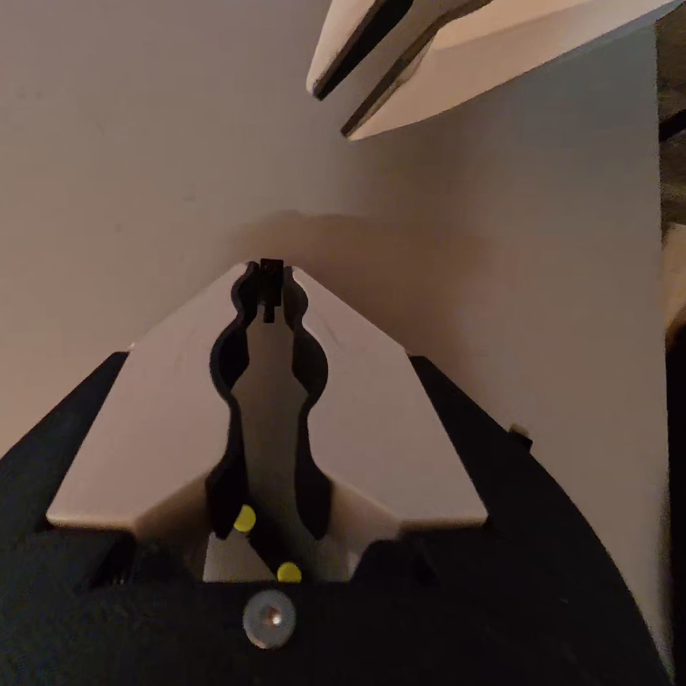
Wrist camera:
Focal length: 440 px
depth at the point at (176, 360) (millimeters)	90
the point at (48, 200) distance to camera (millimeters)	147
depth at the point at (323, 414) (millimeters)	83
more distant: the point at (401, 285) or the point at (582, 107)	point at (582, 107)
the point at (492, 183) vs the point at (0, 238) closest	point at (0, 238)
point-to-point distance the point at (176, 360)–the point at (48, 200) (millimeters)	110
